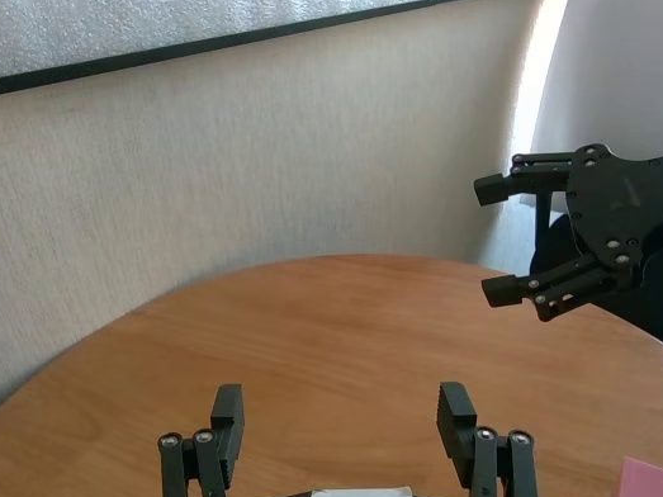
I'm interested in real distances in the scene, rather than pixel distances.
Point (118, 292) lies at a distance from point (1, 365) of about 12 centimetres.
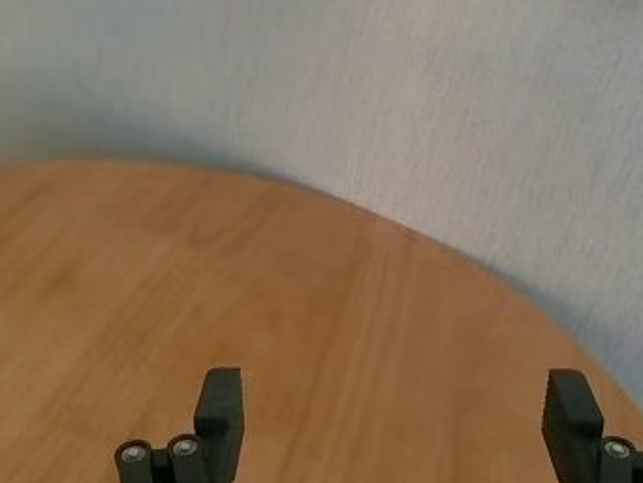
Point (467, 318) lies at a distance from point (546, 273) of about 8 centimetres.
